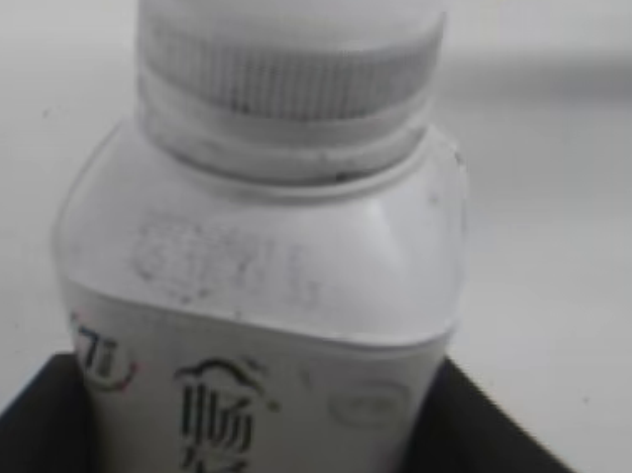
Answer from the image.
In the depth comparison of the spot at x=44, y=425 and the spot at x=609, y=330, the closer one is the spot at x=44, y=425.
Taking depth into account, the spot at x=44, y=425 and the spot at x=582, y=308 are 7.5 inches apart.
The distance between the camera and the spot at x=525, y=420 comes out to 8.5 inches.
Subtracting the depth of the spot at x=7, y=423 from that of the spot at x=582, y=308 gives 6.2 inches.
Looking through the camera, the spot at x=589, y=353 is about 9.4 inches away.
The depth of the spot at x=617, y=437 is 8.6 inches.
As the crow flies, the spot at x=7, y=423 to the spot at x=609, y=330 is 7.6 inches.
